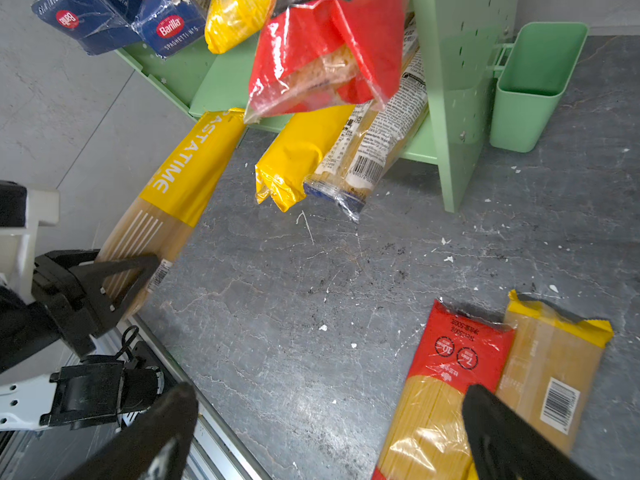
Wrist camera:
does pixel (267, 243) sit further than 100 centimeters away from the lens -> No.
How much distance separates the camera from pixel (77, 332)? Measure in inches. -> 10.0 inches.
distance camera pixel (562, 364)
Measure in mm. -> 252 millimeters.
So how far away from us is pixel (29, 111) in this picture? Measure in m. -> 0.508 meters.
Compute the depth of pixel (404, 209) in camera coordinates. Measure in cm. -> 40.5 centimeters.
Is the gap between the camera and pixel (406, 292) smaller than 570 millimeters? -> Yes.
